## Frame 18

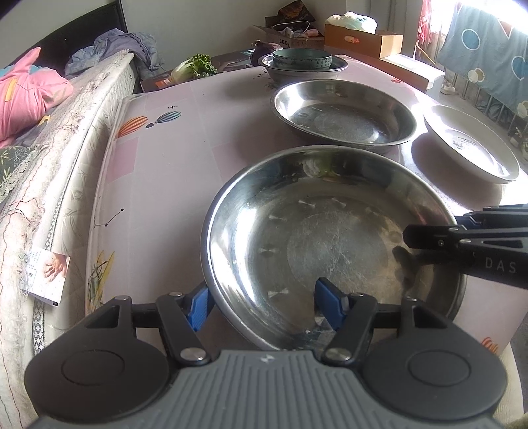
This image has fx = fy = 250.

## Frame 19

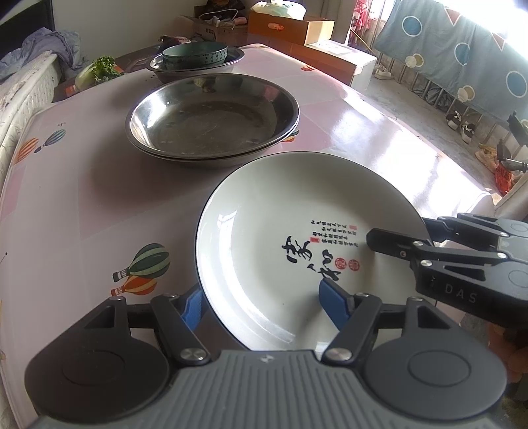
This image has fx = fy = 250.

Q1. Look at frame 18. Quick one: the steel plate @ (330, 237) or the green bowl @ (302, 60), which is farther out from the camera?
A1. The green bowl.

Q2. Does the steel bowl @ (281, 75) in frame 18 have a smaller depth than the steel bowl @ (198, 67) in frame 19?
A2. No.

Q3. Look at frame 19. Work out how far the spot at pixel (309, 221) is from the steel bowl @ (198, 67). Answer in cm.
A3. About 29.9 cm.

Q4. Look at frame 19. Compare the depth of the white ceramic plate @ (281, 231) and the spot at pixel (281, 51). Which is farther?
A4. The spot at pixel (281, 51).

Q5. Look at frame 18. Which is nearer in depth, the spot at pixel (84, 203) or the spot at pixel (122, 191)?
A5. The spot at pixel (122, 191).

